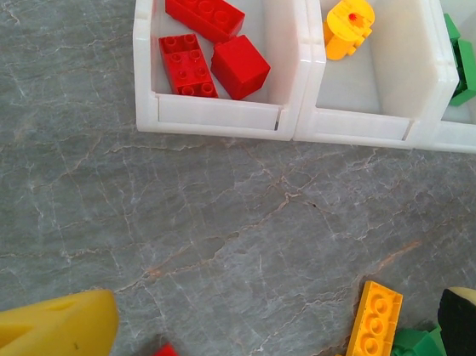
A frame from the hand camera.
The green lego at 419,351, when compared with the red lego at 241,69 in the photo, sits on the right.
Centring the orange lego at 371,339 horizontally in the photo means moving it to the left.
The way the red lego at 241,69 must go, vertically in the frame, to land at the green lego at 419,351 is down.
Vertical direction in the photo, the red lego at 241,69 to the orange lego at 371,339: down.
